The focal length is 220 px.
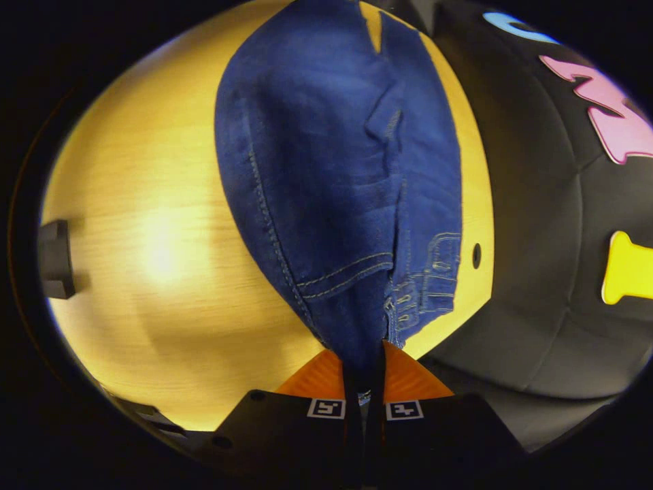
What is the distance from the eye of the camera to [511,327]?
36.2 cm

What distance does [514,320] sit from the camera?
1.179ft

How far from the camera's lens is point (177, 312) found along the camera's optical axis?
4.30 inches

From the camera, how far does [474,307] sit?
378 millimetres

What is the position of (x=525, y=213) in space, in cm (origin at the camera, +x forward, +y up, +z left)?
(33.2, 8.7, -44.0)

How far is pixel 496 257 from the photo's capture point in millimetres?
426

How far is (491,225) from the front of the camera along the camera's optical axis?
1.362ft

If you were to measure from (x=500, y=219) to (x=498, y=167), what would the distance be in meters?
0.149

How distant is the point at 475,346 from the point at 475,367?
85 millimetres

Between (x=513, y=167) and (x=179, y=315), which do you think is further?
(x=513, y=167)

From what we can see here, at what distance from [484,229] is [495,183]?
15.0cm

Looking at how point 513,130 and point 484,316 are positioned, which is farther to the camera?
point 484,316

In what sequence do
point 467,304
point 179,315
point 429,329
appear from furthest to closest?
point 467,304, point 429,329, point 179,315

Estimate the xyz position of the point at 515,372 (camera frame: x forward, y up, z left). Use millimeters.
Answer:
(313, -391, -486)

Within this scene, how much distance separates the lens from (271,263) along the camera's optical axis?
0.406ft

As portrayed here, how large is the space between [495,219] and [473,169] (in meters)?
0.171

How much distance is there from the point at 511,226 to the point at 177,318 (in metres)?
0.599

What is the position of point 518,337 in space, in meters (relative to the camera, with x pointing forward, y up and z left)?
(0.338, -0.265, -0.471)

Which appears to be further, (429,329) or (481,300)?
(481,300)

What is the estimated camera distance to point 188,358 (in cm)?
10.7

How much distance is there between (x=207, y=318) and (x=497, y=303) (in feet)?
1.987

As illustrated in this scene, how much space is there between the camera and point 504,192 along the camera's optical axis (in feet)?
1.237

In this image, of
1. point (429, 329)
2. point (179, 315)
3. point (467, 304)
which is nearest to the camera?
point (179, 315)
